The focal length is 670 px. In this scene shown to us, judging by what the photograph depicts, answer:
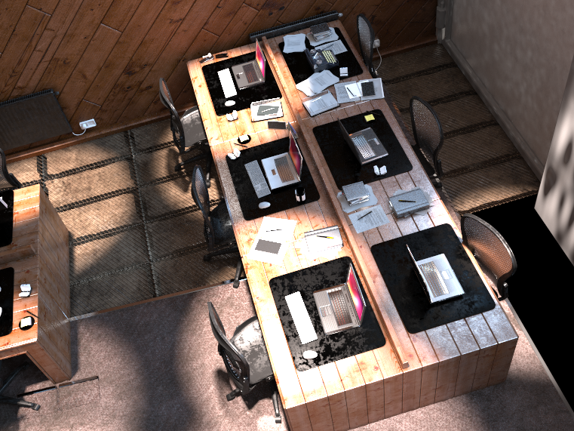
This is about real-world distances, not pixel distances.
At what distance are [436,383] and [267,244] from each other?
5.62ft

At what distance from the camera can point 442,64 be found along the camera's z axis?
7.80 metres

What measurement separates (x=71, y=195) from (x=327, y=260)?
10.8 feet

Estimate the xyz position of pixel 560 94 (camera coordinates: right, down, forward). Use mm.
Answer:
(2364, -1042, 5832)

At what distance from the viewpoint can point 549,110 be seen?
6.10 metres

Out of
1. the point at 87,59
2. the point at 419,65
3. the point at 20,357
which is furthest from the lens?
the point at 419,65

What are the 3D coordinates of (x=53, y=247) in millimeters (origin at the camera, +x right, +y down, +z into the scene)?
(-2201, 306, 6270)

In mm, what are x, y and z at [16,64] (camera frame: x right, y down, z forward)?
(-2781, -1554, 6837)

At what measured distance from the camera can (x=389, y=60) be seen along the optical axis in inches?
313

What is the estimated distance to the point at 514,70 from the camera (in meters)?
6.55

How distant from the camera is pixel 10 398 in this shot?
18.6ft

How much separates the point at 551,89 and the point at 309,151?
2199 mm

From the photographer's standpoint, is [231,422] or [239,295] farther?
[239,295]

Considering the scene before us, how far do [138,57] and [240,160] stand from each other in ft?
6.33

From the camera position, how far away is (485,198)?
651 centimetres

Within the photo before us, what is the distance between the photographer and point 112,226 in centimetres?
687

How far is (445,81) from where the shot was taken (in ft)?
25.0

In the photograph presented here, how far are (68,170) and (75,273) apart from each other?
1.46 meters

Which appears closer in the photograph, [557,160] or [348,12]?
[557,160]

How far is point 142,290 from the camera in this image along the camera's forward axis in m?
6.32

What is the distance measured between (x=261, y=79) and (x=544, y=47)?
268 centimetres

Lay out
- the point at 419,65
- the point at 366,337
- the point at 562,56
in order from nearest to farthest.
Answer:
the point at 366,337 < the point at 562,56 < the point at 419,65
